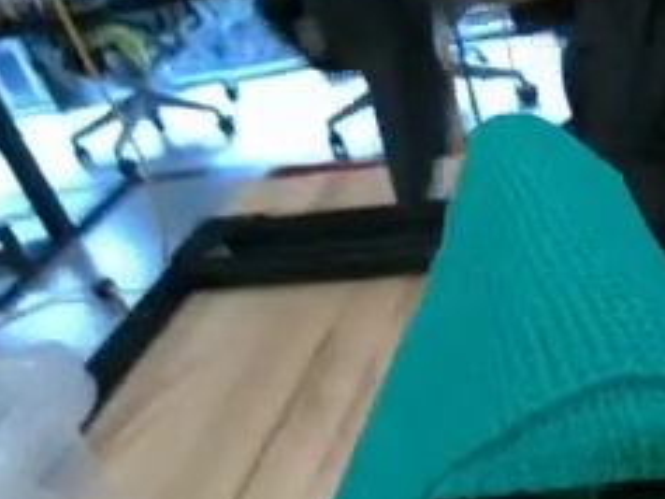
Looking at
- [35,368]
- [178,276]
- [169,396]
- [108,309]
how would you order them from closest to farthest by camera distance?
[35,368]
[169,396]
[178,276]
[108,309]

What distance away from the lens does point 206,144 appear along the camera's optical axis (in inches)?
143.31

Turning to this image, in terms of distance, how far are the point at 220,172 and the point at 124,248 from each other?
20.03 inches

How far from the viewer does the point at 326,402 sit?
56.2 centimetres

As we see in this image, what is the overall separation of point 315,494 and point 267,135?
308.1cm

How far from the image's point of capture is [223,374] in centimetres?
62.6

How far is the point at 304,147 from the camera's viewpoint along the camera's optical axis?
3.294 m

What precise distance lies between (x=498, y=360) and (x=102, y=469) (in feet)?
1.725

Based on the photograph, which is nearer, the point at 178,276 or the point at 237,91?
the point at 178,276

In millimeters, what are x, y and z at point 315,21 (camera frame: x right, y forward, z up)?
(-4, 317, 77)

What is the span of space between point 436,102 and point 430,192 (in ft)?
0.119

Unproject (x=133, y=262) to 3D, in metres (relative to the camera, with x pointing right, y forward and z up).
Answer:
(-0.624, 3.010, -0.046)

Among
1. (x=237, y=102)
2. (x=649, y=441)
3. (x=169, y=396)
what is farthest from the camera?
(x=237, y=102)

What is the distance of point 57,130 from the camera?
3995mm

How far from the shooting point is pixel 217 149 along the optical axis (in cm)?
356.3

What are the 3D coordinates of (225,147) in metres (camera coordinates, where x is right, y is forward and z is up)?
(-0.389, 3.555, 0.382)

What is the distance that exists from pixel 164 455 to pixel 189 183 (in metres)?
2.899

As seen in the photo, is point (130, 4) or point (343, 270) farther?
point (130, 4)

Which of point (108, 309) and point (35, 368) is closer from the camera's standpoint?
point (35, 368)

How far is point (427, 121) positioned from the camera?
300mm

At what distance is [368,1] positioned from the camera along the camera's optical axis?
30.3 cm

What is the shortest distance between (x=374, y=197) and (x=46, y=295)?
7.932 feet

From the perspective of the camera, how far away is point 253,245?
2.457ft
